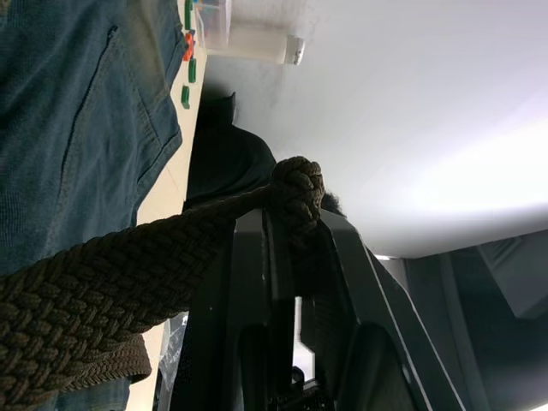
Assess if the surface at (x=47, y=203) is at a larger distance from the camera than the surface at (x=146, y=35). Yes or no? No
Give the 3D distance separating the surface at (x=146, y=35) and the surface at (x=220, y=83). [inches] The surface at (x=146, y=35) and the surface at (x=220, y=83) are 25.1 inches apart.
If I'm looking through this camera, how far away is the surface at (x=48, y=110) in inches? In this image, the depth of the surface at (x=48, y=110) is roughly 7.0 inches.
